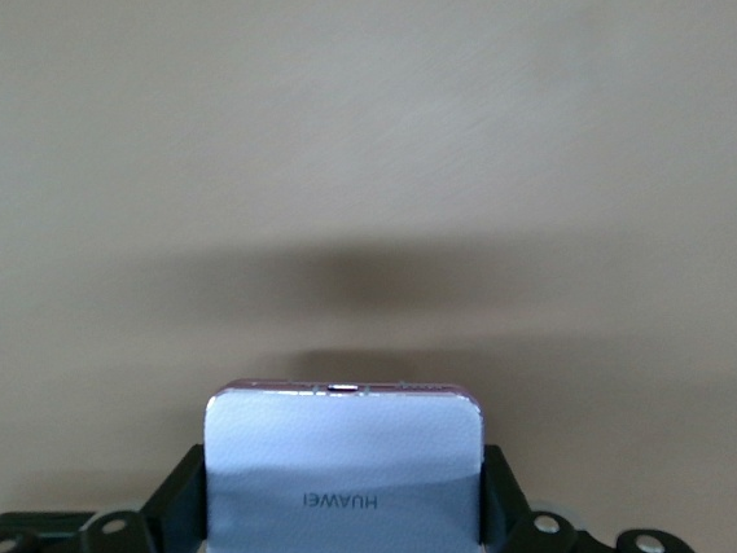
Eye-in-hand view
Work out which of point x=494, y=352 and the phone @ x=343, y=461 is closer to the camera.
the phone @ x=343, y=461
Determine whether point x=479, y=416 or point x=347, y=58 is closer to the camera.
point x=479, y=416
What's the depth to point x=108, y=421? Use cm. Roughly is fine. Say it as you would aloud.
twenty-one centimetres
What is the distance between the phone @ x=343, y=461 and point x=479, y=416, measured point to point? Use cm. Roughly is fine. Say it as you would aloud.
four centimetres
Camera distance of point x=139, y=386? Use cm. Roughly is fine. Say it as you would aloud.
twenty-one centimetres
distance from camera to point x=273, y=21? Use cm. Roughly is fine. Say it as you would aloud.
eighteen centimetres
